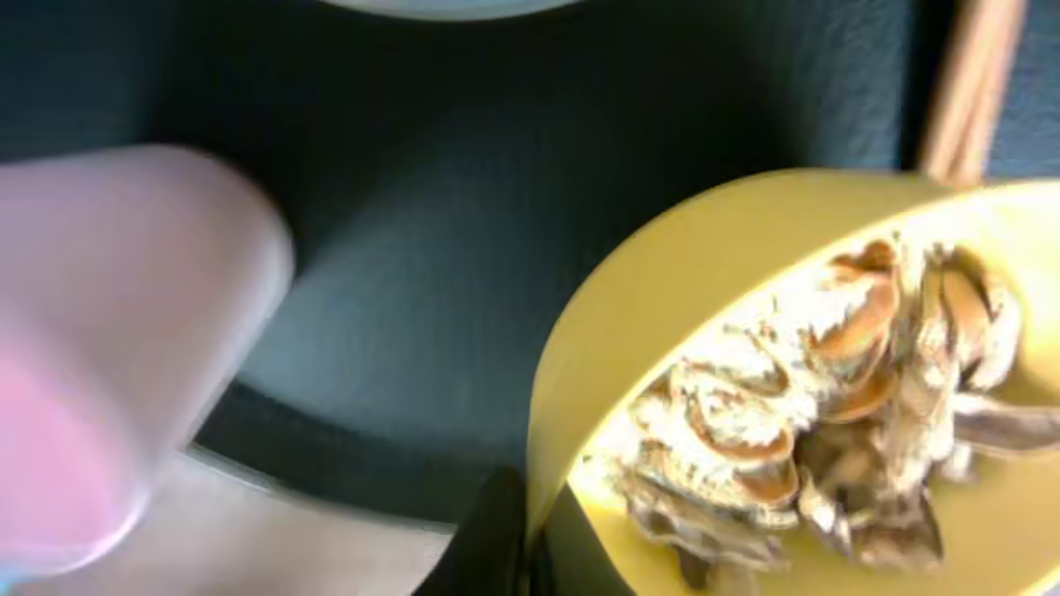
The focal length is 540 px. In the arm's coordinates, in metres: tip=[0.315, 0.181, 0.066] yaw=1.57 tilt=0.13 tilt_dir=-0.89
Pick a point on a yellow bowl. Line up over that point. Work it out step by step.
Yellow bowl: at (996, 532)
Where the gripper would land: (551, 291)
Error right in the image ≈ 0.093 m
Error up in the image ≈ -0.015 m
Image right, in the arm's axes = (cos(yaw), sin(yaw)) = (cos(1.57), sin(1.57)) = (0.001, 1.000)
Image up, in the arm's axes = (-sin(yaw), cos(yaw)) = (-1.000, 0.001)
Move = error right × image right + error up × image up = 0.093 × (0.001, 1.000) + (-0.015) × (-1.000, 0.001) = (0.015, 0.093) m
New position = tip + move = (0.315, 0.181) + (0.015, 0.093) = (0.330, 0.274) m
Distance to move = √(0.015² + 0.093²) = 0.094 m
Lined up before moving (within 0.02 m)? 0.094 ≥ 0.02, so no
